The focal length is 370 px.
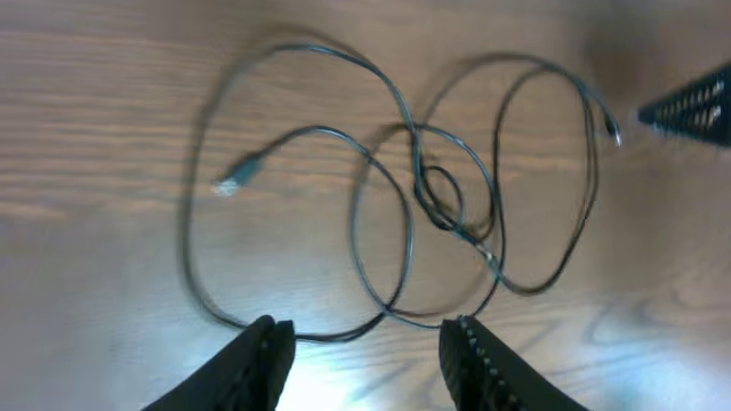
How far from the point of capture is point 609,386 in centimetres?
48.1

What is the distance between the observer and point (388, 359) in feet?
1.24

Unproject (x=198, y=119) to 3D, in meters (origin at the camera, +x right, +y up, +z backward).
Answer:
(-0.147, 0.075, -0.319)

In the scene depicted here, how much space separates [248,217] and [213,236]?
1.33 inches

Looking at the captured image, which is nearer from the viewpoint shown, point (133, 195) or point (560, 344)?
point (133, 195)

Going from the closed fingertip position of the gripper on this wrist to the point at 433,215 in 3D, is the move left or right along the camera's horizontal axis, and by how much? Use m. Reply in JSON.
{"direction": "right", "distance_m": 0.070}

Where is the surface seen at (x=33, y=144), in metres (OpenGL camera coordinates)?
(-0.255, 0.047, -0.280)

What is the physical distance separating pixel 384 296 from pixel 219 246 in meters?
0.17

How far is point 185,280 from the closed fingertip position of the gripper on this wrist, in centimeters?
27.0

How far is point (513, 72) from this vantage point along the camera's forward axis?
432 mm

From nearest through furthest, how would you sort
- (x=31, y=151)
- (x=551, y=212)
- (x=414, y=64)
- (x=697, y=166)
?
1. (x=31, y=151)
2. (x=414, y=64)
3. (x=551, y=212)
4. (x=697, y=166)

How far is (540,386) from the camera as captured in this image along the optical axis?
0.199 ft

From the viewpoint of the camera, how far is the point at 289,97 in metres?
0.34

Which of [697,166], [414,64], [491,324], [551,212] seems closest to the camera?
[414,64]

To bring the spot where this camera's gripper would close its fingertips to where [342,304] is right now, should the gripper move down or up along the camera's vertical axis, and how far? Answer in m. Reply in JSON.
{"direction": "down", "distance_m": 0.062}

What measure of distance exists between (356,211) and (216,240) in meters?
0.13

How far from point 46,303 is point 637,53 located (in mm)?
713

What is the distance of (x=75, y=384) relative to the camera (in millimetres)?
288

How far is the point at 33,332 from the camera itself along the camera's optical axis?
0.915 ft

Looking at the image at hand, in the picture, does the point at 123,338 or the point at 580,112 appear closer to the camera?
the point at 123,338

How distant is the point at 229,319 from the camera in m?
0.33

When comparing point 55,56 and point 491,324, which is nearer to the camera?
point 55,56

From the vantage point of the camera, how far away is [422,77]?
0.39 meters

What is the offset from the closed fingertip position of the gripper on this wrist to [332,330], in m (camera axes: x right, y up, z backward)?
(-0.033, -0.086, -0.262)

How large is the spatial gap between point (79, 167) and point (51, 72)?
0.07m

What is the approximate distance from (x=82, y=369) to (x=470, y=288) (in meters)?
0.36

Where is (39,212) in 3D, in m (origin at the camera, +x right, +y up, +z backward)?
(-0.251, -0.005, -0.280)
